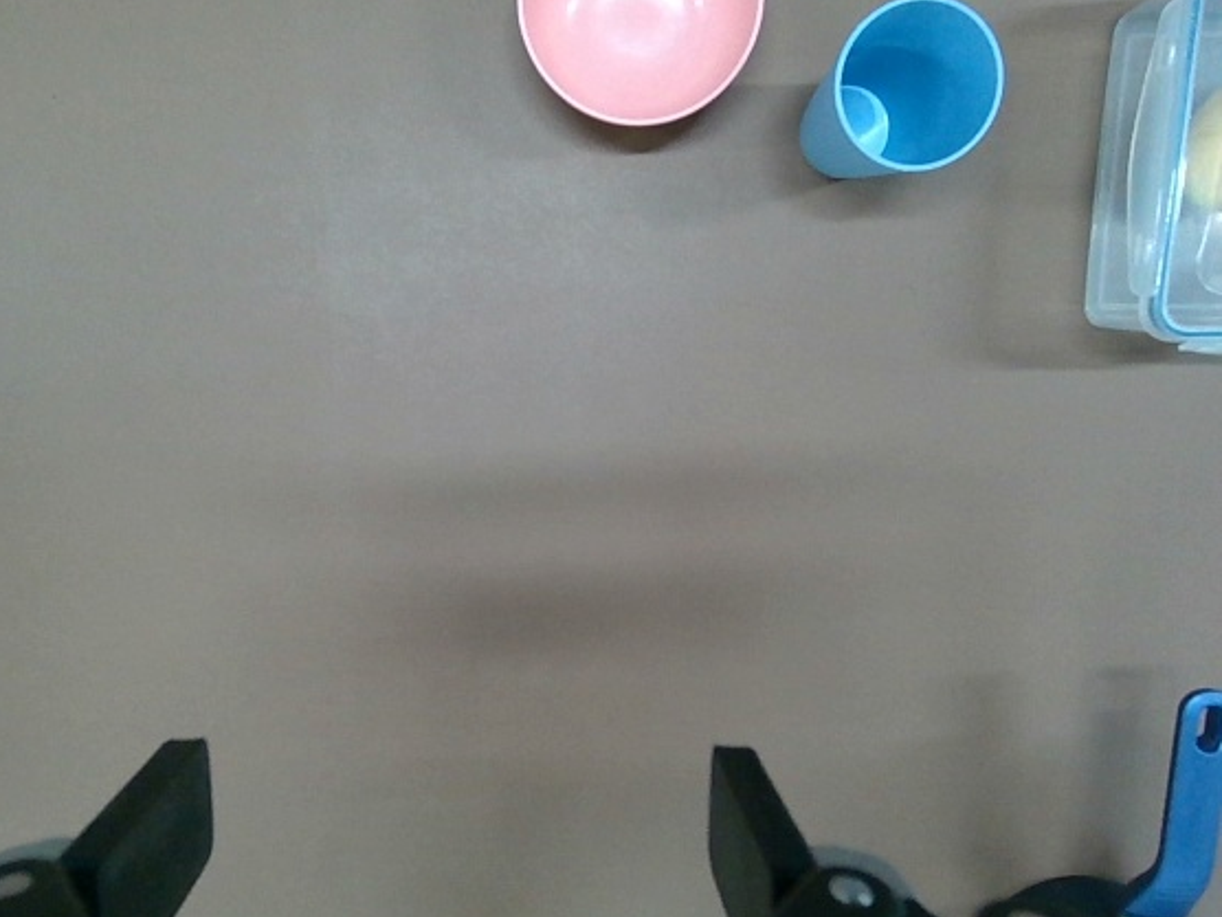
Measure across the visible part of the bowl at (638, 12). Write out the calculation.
Actual size: about 13.4 cm
Edges: (519, 24), (759, 24)
Size in the image = 759 - 519 = 240 px
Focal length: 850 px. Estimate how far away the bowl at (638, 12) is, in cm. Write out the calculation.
Depth = focal length * actual size / size in the image = 850 * 13.4 / 240 = 47.5 cm
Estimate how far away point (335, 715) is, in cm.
58.2
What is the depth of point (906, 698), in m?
0.572
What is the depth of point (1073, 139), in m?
0.519
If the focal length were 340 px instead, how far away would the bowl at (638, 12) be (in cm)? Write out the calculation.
Depth = focal length * actual size / size in the image = 340 * 13.4 / 240 = 19.0 cm
